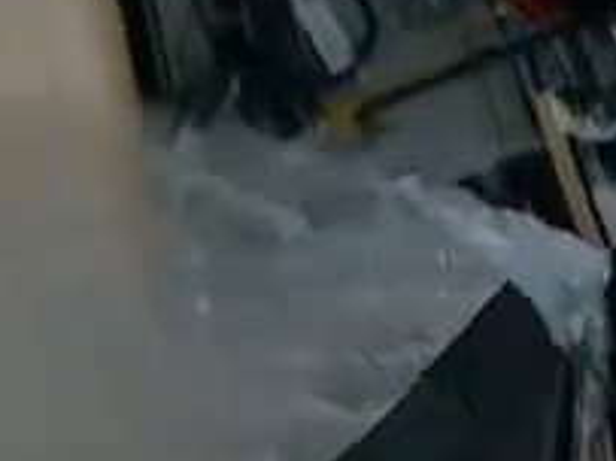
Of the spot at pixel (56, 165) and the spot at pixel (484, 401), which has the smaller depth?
The spot at pixel (484, 401).
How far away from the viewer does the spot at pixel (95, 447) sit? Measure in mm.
583 mm.
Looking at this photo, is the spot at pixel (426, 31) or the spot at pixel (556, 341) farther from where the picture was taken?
The spot at pixel (426, 31).
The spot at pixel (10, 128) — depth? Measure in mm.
603 mm.
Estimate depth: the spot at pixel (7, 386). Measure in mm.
539 mm.
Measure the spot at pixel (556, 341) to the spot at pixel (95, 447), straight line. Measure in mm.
532 mm.
